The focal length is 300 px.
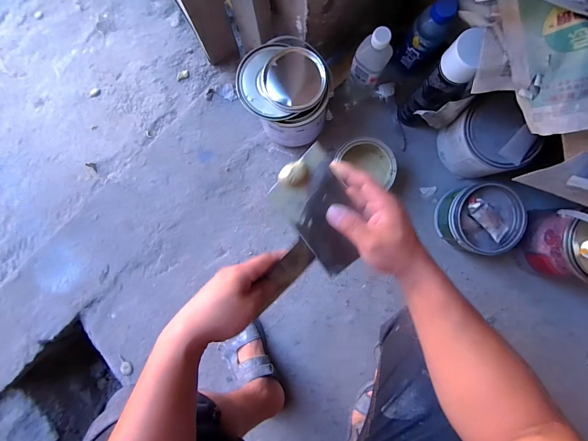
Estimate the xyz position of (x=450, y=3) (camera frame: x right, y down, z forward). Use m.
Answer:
(0.278, -0.385, 0.540)

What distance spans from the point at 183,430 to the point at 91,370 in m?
0.877

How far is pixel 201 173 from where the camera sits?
0.756 meters

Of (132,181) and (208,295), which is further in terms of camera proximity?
(132,181)

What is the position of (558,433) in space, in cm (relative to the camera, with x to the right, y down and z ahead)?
(23.0, 18.6, 26.5)

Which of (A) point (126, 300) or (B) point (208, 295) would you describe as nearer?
(B) point (208, 295)

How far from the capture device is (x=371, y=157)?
2.359ft

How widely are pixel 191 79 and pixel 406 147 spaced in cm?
56.4

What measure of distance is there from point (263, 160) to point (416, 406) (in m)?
0.576

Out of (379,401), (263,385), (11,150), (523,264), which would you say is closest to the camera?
(379,401)

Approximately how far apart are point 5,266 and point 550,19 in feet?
3.736

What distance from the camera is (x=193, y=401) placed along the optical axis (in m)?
0.310

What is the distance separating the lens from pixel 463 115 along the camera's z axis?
616 mm

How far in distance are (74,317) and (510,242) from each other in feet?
3.338

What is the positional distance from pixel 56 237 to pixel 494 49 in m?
0.968

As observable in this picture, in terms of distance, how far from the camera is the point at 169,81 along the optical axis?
2.587 feet

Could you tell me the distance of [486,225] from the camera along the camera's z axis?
0.648m

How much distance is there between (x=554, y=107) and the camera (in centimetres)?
40.0

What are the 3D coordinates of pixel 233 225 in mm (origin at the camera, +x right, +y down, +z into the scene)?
(-148, 12, 747)

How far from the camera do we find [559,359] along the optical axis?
740 millimetres

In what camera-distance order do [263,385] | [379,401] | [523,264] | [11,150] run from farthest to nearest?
1. [11,150]
2. [523,264]
3. [263,385]
4. [379,401]

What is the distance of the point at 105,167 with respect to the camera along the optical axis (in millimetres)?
763

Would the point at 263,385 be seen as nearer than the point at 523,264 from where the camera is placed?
Yes
